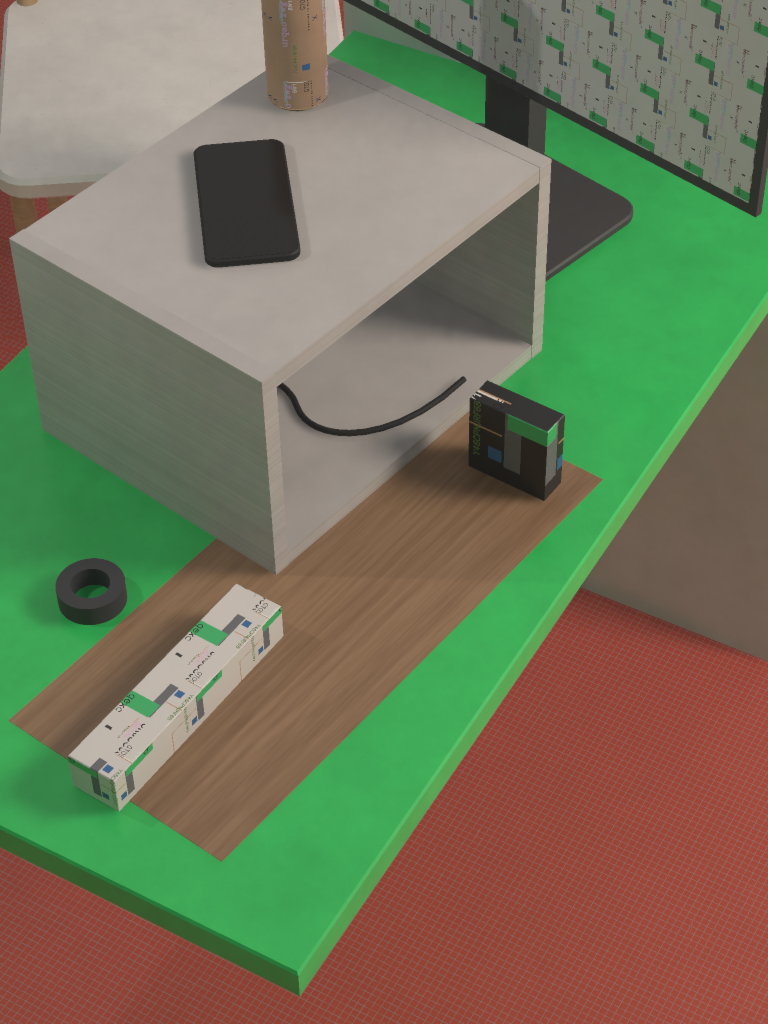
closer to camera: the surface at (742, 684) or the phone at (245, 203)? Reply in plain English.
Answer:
Looks like the phone at (245, 203).
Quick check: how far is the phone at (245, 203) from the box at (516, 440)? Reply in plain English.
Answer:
Estimated: 0.29 meters.
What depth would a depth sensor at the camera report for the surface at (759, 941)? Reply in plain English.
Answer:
Looks like 2.34 meters.
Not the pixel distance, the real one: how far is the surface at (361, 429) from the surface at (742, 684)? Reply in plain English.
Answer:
That's roughly 0.93 meters.
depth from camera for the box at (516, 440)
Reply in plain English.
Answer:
Close to 1.78 meters.
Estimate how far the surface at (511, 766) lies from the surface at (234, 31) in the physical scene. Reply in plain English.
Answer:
Roughly 1.02 meters.
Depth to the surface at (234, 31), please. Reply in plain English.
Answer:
The depth is 2.78 meters.
